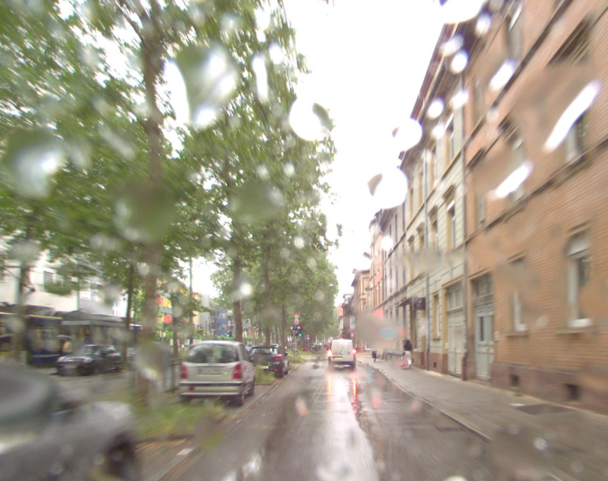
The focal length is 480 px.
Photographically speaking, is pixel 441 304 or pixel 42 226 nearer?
pixel 42 226

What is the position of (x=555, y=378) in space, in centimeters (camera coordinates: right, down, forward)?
(531, 282, 956)

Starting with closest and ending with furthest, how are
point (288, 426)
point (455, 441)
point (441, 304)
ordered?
1. point (455, 441)
2. point (288, 426)
3. point (441, 304)

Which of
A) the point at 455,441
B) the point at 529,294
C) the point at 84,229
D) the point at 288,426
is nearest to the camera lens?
the point at 455,441

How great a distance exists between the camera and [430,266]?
22.0 m

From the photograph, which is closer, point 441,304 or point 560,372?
point 560,372

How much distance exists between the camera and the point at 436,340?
68.6ft

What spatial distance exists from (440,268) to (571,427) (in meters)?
13.7

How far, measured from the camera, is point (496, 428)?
7375 mm

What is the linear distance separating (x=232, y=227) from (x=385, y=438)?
5.51 meters

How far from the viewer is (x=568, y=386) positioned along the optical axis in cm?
923

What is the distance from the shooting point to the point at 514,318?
1226 centimetres

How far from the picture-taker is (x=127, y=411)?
423cm

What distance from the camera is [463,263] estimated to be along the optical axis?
16842 millimetres

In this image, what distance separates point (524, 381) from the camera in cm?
1118

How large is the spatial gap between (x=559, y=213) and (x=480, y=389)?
17.6ft

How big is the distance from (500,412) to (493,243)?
6.49 metres

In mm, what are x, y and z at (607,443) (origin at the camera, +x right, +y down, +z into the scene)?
(4069, 2637, 5888)

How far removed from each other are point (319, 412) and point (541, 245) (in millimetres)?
6297

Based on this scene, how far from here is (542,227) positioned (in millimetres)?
10984

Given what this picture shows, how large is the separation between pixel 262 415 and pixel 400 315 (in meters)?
23.1

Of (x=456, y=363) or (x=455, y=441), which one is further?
(x=456, y=363)

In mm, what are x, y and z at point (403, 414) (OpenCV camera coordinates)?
(2049, 3468, 9267)
